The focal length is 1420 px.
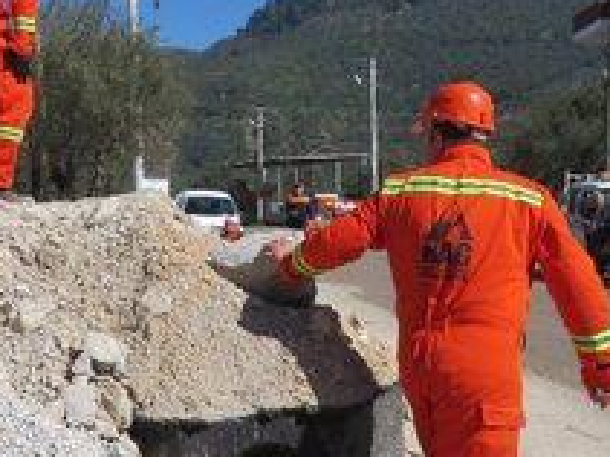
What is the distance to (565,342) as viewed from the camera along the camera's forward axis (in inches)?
602

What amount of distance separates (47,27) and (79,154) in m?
4.05

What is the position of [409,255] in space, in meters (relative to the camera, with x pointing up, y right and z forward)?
(-0.09, 0.33, 4.81)

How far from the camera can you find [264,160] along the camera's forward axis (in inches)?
3165

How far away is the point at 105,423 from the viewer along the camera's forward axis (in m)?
4.68

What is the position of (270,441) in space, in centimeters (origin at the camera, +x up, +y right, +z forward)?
(-74, -13, 507)

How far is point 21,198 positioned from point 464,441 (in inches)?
106

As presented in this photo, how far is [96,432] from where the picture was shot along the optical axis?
461 cm

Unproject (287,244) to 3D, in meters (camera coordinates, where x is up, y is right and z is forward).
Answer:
(-0.06, -0.07, 5.44)

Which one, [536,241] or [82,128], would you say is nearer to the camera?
[536,241]

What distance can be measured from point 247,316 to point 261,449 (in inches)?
19.4

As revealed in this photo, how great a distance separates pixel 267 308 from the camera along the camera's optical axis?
5.41 m

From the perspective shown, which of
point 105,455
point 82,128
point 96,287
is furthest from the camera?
point 82,128

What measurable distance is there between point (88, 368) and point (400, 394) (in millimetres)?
1265

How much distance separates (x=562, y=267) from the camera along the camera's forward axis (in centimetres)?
487

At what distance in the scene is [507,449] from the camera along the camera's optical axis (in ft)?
15.1

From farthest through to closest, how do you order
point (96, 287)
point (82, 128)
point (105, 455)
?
point (82, 128)
point (96, 287)
point (105, 455)

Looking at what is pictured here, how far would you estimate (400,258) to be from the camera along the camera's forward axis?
15.9 ft

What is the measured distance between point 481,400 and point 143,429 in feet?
3.71

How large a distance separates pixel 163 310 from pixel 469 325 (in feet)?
3.71

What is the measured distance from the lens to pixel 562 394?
1153 cm

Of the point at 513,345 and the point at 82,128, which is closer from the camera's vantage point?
the point at 513,345
